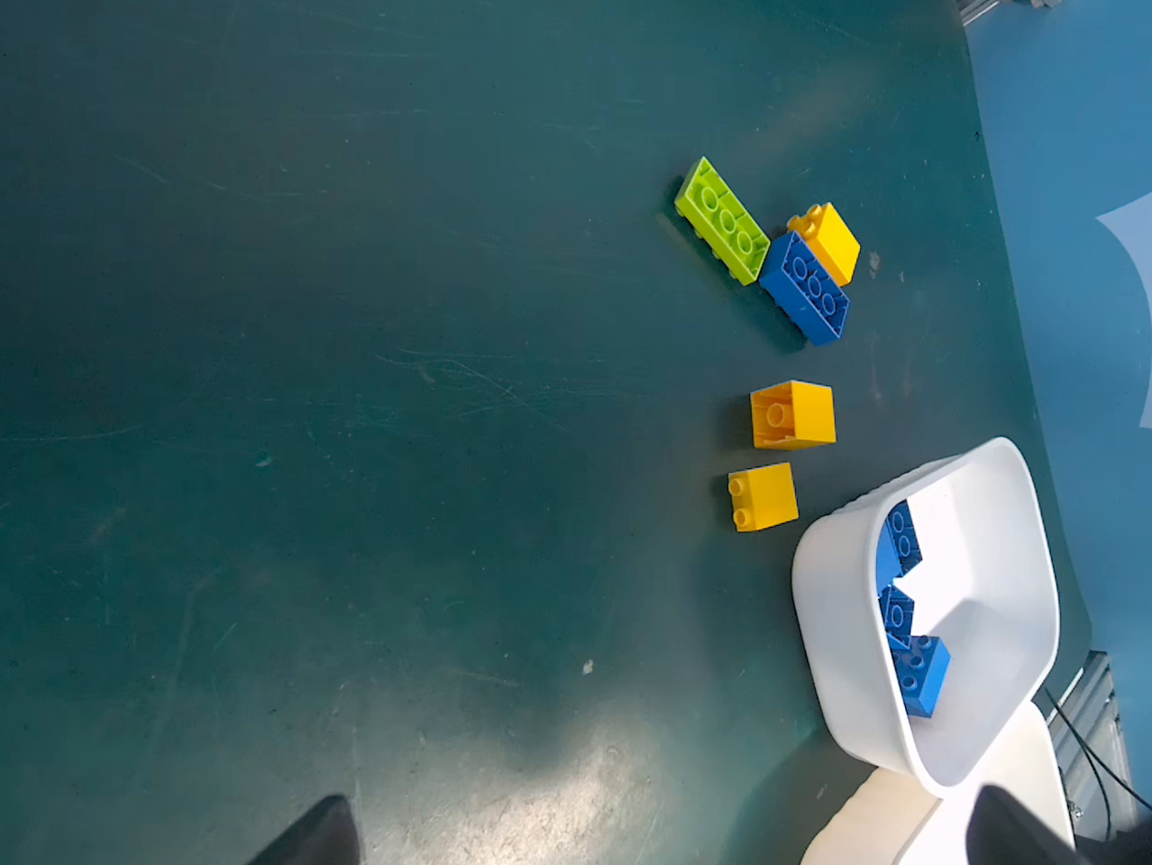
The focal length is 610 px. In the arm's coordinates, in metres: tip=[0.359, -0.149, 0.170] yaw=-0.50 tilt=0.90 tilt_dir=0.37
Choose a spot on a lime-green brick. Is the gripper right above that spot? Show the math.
Lime-green brick: pixel (717, 216)
Where the gripper would land: (373, 683)
Offset right in the image ~ 0.156 m
Offset up in the image ~ 0.216 m
Image right, in the arm's axes = (cos(yaw), sin(yaw)) = (cos(-0.50), sin(-0.50)) = (0.878, -0.479)
Image up, in the arm's axes = (-sin(yaw), cos(yaw)) = (0.479, 0.878)
Move = offset right * image right + offset up * image up = 0.156 * (0.878, -0.479) + 0.216 * (0.479, 0.878) = (0.240, 0.115) m
New position = tip + move = (0.359, -0.149) + (0.240, 0.115) = (0.599, -0.034) m
Length of the move = sqrt(0.240**2 + 0.115**2) = 0.266 m
Lined up (within 0.02 m)? 0.266 >= 0.02, so no
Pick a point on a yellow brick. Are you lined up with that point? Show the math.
Yellow brick: pixel (796, 407)
Where the gripper would land: (373, 683)
Offset right in the image ~ 0.202 m
Offset up in the image ~ 0.120 m
Image right, in the arm's axes = (cos(yaw), sin(yaw)) = (cos(-0.50), sin(-0.50)) = (0.878, -0.479)
Image up, in the arm's axes = (-sin(yaw), cos(yaw)) = (0.479, 0.878)
Move = offset right * image right + offset up * image up = 0.202 * (0.878, -0.479) + 0.120 * (0.479, 0.878) = (0.235, 0.009) m
New position = tip + move = (0.359, -0.149) + (0.235, 0.009) = (0.594, -0.140) m
Length of the move = sqrt(0.235**2 + 0.009**2) = 0.235 m
Lined up (within 0.02 m)? 0.235 >= 0.02, so no
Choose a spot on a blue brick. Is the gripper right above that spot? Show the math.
Blue brick: pixel (796, 280)
Where the gripper would land: (373, 683)
Offset right in the image ~ 0.217 m
Offset up in the image ~ 0.197 m
Image right, in the arm's axes = (cos(yaw), sin(yaw)) = (cos(-0.50), sin(-0.50)) = (0.878, -0.479)
Image up, in the arm's axes = (-sin(yaw), cos(yaw)) = (0.479, 0.878)
Move = offset right * image right + offset up * image up = 0.217 * (0.878, -0.479) + 0.197 * (0.479, 0.878) = (0.285, 0.069) m
New position = tip + move = (0.359, -0.149) + (0.285, 0.069) = (0.644, -0.080) m
Length of the move = sqrt(0.285**2 + 0.069**2) = 0.293 m
Lined up (within 0.02 m)? 0.293 >= 0.02, so no
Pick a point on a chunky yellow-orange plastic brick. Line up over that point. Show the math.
Chunky yellow-orange plastic brick: pixel (827, 234)
Where the gripper would land: (373, 683)
Offset right in the image ~ 0.236 m
Offset up in the image ~ 0.227 m
Image right, in the arm's axes = (cos(yaw), sin(yaw)) = (cos(-0.50), sin(-0.50)) = (0.878, -0.479)
Image up, in the arm's axes = (-sin(yaw), cos(yaw)) = (0.479, 0.878)
Move = offset right * image right + offset up * image up = 0.236 * (0.878, -0.479) + 0.227 * (0.479, 0.878) = (0.316, 0.086) m
New position = tip + move = (0.359, -0.149) + (0.316, 0.086) = (0.675, -0.063) m
Length of the move = sqrt(0.316**2 + 0.086**2) = 0.327 m
Lined up already (within 0.02 m)? 0.327 >= 0.02, so no
